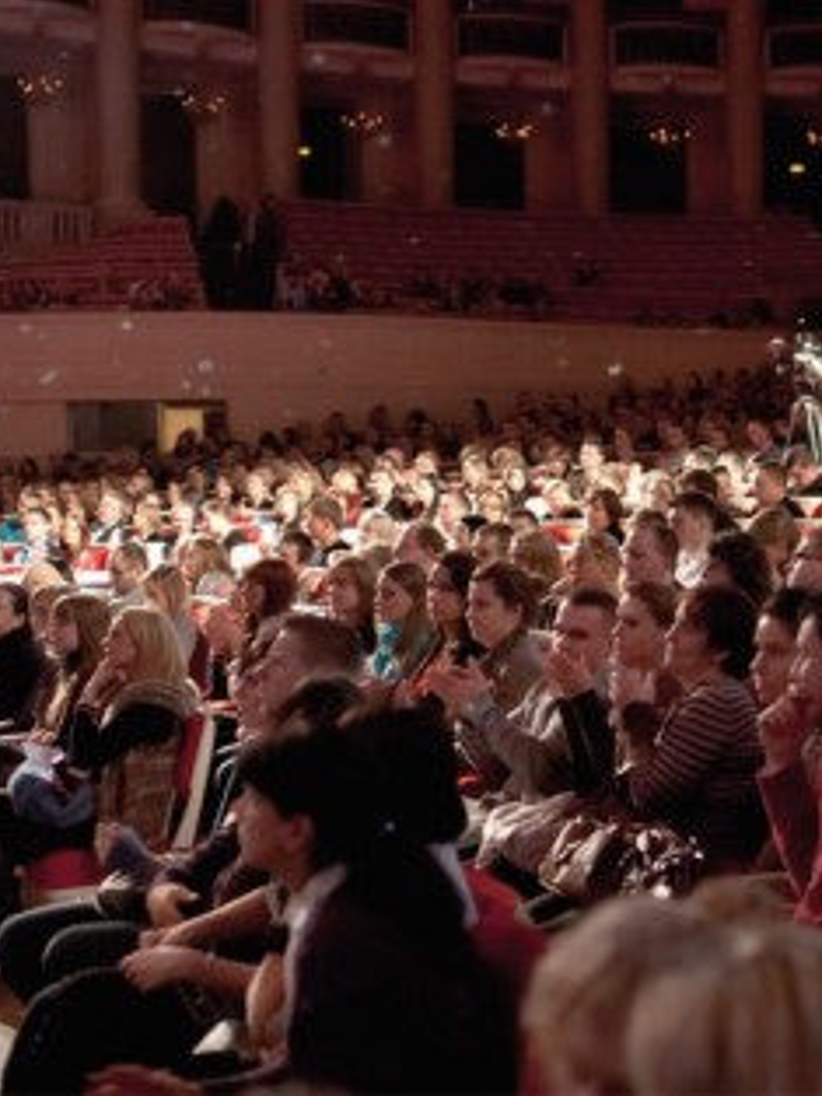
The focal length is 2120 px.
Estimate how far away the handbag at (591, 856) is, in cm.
407.4
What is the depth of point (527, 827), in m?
4.477
